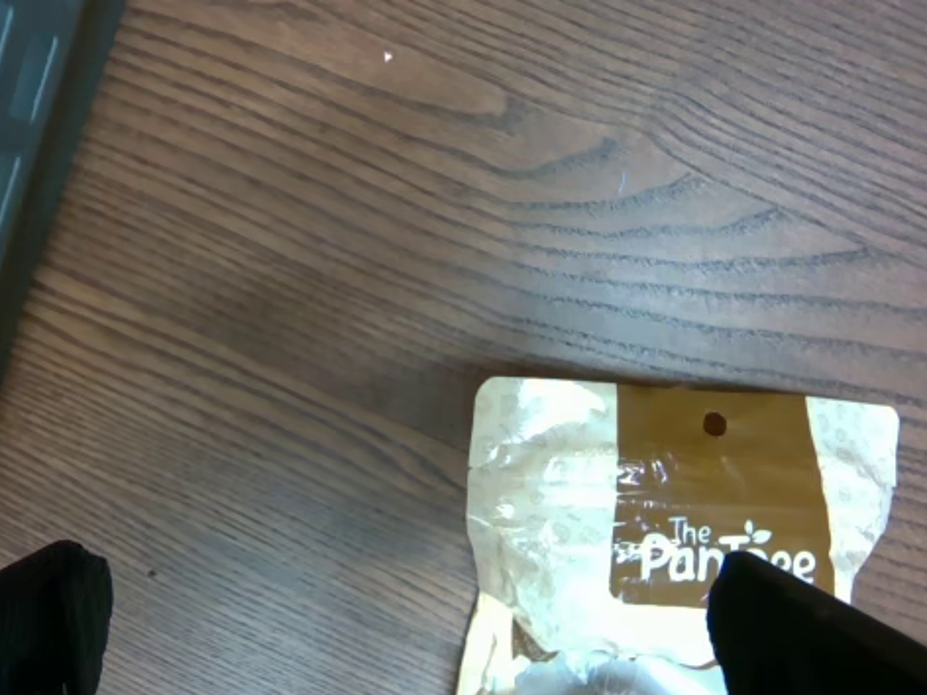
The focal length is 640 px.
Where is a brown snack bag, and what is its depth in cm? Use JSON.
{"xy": [637, 480], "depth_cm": 18.8}
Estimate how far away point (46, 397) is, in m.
0.248
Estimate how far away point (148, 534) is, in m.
0.252
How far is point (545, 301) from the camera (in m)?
0.228
